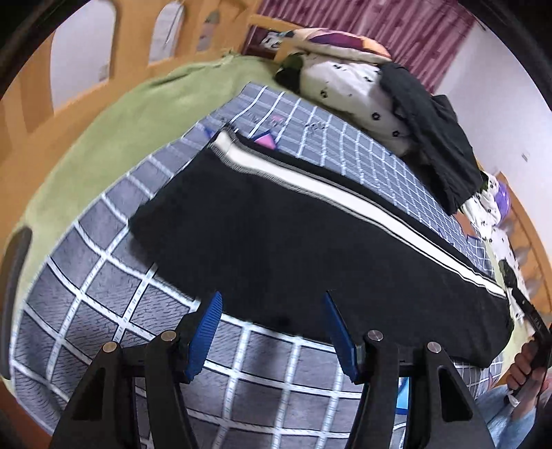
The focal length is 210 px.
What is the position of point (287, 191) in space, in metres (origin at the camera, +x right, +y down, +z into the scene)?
(0.017, -0.056, 0.241)

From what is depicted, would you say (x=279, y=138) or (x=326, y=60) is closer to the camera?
(x=279, y=138)

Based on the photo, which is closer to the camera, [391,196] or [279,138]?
[279,138]

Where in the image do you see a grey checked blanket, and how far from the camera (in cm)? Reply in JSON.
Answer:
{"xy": [103, 294], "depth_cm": 11.2}

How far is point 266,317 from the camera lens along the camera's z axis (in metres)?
0.157

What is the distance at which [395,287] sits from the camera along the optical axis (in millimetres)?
226

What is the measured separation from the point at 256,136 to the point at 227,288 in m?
0.251

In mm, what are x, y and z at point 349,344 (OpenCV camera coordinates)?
(30, 41, 72)

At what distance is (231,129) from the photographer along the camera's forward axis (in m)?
0.254

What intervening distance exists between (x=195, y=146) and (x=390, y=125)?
559 millimetres

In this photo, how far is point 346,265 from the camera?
216 millimetres

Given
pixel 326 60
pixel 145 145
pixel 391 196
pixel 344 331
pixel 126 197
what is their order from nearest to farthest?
pixel 344 331, pixel 126 197, pixel 145 145, pixel 391 196, pixel 326 60

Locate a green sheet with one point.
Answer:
(103, 114)

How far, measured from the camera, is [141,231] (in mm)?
149

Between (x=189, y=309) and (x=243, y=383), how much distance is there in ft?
0.216

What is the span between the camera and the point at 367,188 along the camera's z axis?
0.979 feet

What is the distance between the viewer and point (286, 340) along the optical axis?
6.02 inches

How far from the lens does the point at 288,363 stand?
0.467 ft

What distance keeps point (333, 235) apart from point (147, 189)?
0.202 metres
